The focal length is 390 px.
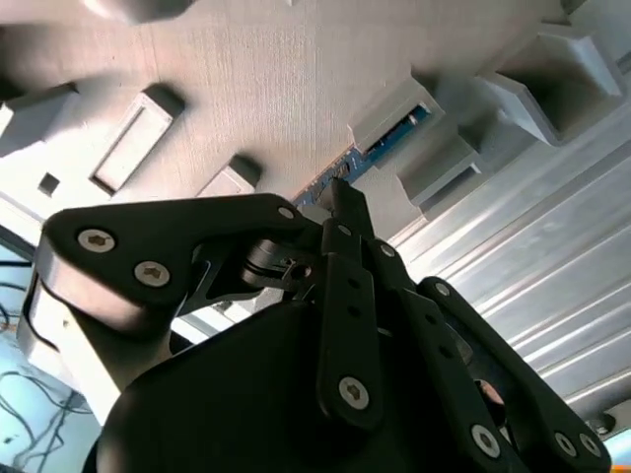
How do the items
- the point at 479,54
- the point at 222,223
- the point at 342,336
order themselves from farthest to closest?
the point at 479,54 → the point at 222,223 → the point at 342,336

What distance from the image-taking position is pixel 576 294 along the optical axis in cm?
23.7

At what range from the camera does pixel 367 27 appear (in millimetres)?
160

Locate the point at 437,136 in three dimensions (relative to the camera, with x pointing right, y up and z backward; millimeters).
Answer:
(58, 45, -183)

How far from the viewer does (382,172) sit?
193 mm

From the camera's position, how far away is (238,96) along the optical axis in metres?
0.175

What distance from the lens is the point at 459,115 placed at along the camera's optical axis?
0.584ft

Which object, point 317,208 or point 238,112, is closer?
point 317,208

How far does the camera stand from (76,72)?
171mm

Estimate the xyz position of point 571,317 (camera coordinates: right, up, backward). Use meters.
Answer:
(0.164, -0.054, -0.247)

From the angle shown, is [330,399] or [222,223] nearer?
[330,399]

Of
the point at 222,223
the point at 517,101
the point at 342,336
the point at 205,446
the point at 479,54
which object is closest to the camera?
the point at 205,446

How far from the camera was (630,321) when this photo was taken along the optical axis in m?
0.248

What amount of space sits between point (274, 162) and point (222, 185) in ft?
0.091

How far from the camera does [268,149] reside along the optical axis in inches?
7.41

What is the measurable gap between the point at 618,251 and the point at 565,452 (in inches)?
7.49

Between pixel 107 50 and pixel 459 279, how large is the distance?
216 mm

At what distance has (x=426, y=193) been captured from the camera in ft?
0.563

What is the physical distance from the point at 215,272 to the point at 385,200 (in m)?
0.119

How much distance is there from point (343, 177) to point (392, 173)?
3.5cm

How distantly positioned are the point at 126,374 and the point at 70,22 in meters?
0.161

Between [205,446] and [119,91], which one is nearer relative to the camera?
[205,446]

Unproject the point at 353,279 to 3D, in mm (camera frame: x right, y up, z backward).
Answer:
(10, -11, -98)
